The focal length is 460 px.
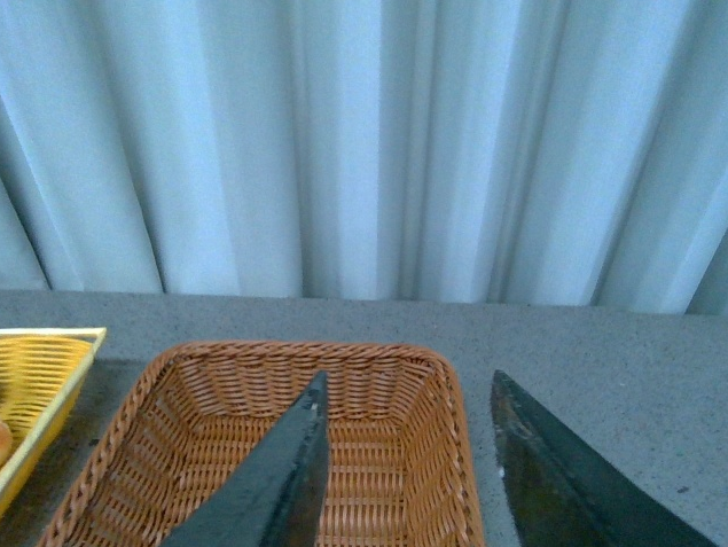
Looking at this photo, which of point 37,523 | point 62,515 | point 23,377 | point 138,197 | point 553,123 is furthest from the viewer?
point 138,197

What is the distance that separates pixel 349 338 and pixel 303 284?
0.120 m

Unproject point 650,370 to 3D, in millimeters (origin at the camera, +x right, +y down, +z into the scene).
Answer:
(289, 98, 455)

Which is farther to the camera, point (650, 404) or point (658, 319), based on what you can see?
point (658, 319)

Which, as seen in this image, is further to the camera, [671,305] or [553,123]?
[671,305]

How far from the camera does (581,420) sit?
15.72 inches

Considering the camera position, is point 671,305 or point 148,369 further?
point 671,305

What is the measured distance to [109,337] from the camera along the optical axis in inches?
19.16

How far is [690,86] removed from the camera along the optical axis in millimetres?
455

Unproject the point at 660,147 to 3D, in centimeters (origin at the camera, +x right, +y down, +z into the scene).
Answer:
(32.2, -13.7, 49.1)

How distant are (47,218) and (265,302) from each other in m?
0.261

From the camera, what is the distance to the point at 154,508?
306 millimetres

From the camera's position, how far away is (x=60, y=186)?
0.468 meters

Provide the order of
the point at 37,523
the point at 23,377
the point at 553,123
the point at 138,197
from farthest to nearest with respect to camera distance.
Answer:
the point at 138,197, the point at 553,123, the point at 23,377, the point at 37,523

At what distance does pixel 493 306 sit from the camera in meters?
0.549

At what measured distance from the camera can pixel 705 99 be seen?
0.451 meters

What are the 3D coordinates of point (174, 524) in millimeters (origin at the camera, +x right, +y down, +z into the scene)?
(-129, 172, 307)

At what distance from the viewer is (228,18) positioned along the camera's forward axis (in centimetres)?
39.3

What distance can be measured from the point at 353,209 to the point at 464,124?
145 mm

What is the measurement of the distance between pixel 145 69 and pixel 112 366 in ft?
0.956

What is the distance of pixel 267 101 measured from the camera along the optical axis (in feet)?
1.443

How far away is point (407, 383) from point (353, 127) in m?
0.255

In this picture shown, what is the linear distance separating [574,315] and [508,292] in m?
0.086
